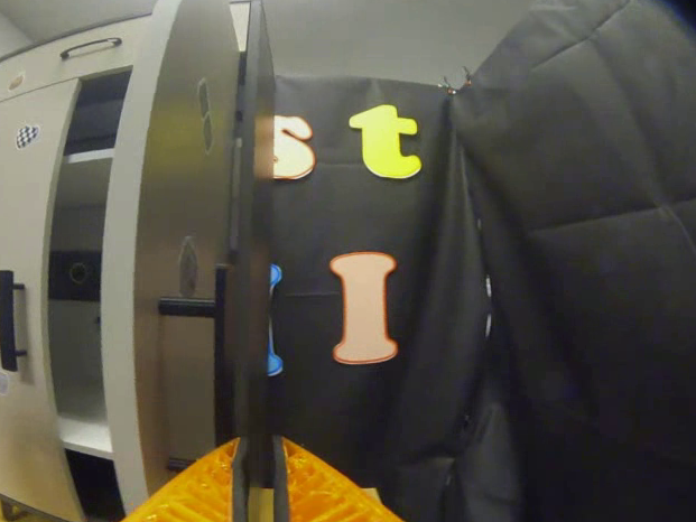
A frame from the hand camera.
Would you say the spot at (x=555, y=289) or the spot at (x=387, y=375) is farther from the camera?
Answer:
Probably the spot at (x=387, y=375).
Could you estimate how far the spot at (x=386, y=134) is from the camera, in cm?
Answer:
Roughly 78.3cm from the viewpoint.
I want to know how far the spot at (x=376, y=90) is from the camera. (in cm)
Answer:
Close to 81.4cm.
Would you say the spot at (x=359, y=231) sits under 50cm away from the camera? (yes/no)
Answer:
No
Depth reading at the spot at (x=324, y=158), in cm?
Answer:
Maybe 74.9cm.
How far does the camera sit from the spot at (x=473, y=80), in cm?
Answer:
Approximately 72.4cm.
